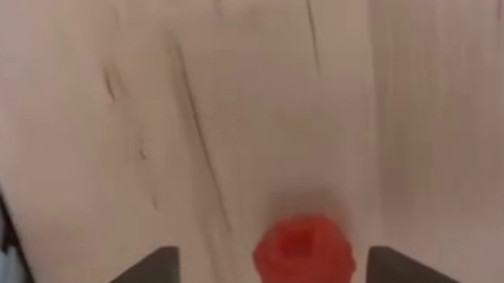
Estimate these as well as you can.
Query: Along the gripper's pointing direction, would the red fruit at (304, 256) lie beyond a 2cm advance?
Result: no
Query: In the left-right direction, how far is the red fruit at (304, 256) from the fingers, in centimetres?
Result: right: 0.6
